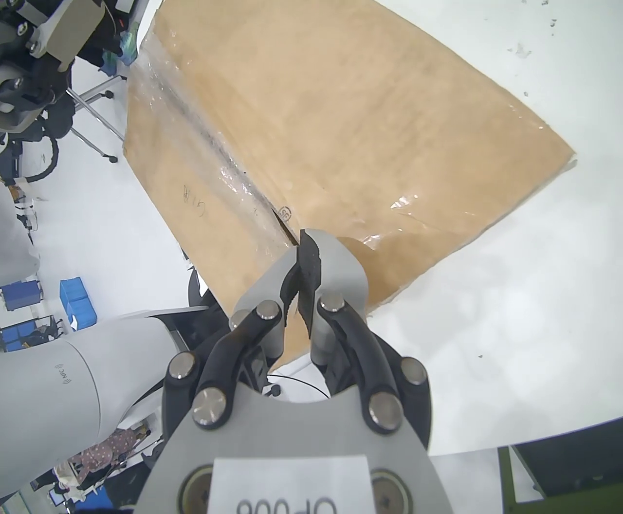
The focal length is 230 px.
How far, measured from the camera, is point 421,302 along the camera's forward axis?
27.4 centimetres

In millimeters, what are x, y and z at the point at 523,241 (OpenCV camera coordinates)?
(214, -10, 208)

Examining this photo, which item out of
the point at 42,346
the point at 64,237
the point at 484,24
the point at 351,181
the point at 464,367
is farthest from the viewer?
the point at 64,237

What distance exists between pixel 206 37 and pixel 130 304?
7.908 ft

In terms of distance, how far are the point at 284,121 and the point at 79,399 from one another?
54.8 cm

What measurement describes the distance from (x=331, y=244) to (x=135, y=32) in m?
2.197

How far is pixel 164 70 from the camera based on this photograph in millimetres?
182

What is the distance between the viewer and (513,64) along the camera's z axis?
18.3cm

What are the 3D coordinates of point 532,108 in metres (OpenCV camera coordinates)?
(0.206, -0.127, 0.183)

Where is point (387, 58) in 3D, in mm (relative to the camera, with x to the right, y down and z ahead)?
(40, -90, 102)

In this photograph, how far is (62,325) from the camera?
271.9 cm

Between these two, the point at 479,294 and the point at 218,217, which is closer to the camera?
the point at 218,217

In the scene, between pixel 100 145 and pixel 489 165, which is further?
pixel 100 145

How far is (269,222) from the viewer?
159 mm

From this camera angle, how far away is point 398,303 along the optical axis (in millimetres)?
290

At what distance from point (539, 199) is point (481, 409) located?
9.46 inches

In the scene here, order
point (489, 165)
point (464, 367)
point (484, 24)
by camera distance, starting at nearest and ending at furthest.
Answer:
point (489, 165), point (484, 24), point (464, 367)

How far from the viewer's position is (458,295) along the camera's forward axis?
25.0 centimetres

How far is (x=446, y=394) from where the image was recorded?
275 millimetres

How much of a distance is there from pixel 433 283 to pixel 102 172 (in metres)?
2.686

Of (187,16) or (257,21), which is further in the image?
(187,16)

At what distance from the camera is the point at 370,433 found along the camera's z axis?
0.053 meters

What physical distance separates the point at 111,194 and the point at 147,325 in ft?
6.617
